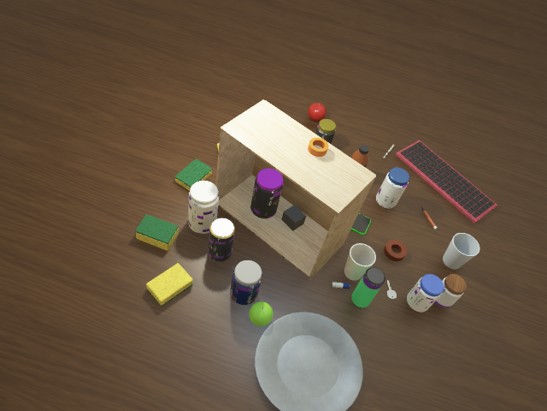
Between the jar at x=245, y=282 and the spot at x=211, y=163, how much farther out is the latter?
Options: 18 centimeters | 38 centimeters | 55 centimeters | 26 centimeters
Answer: 38 centimeters
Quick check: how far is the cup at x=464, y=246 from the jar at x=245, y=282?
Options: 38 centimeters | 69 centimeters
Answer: 69 centimeters
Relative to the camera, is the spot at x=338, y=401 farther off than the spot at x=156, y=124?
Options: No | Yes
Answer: No
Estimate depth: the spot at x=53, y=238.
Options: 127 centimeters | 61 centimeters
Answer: 127 centimeters
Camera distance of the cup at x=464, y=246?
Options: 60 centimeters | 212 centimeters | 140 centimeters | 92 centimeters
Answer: 140 centimeters
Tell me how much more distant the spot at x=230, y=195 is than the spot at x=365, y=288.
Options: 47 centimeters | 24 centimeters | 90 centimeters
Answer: 24 centimeters
